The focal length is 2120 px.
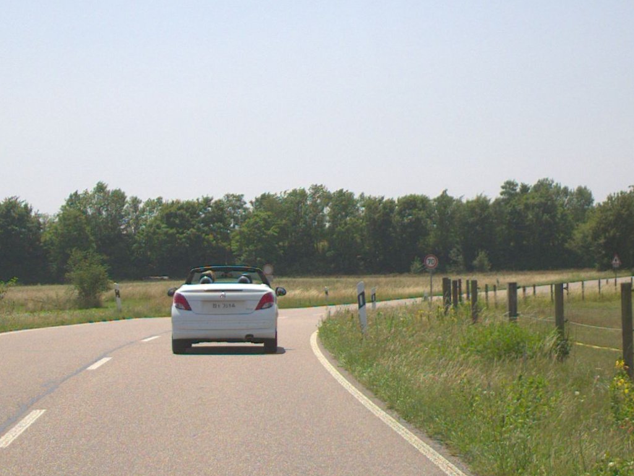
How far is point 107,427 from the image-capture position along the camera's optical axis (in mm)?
18119

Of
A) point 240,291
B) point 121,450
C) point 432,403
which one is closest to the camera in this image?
point 121,450

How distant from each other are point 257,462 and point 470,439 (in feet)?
6.30

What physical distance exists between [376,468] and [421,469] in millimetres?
323

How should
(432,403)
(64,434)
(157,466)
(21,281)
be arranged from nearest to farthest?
1. (157,466)
2. (64,434)
3. (432,403)
4. (21,281)

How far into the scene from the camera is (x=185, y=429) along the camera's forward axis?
18.0 meters

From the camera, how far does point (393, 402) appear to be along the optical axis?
2160cm

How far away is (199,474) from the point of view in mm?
14396

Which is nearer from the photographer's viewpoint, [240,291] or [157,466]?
[157,466]

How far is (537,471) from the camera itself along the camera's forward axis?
13.6 metres

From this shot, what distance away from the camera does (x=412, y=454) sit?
52.3ft

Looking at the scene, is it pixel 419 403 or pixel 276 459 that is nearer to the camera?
pixel 276 459

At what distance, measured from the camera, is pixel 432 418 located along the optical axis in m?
18.7

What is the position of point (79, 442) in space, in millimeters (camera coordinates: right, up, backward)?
(-1879, -1604, -16709)

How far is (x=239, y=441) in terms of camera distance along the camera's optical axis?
16920 mm

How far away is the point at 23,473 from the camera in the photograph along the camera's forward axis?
14428 millimetres

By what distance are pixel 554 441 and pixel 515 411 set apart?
8.47ft

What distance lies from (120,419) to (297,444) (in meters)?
2.87

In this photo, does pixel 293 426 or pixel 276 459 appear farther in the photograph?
pixel 293 426

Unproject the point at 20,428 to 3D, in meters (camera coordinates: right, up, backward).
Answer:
(-2.54, -1.62, -18.03)

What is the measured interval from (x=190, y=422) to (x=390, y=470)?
4.39 metres

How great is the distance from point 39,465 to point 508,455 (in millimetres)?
3305

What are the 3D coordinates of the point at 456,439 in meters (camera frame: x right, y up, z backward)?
(1.10, -1.58, -16.74)
